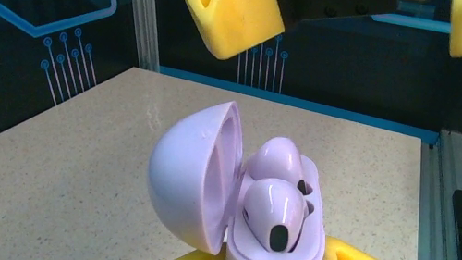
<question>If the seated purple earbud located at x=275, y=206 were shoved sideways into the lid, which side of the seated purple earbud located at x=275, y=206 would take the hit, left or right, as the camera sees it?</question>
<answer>left</answer>
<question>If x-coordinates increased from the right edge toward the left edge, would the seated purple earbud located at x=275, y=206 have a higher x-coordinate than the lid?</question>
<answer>no</answer>
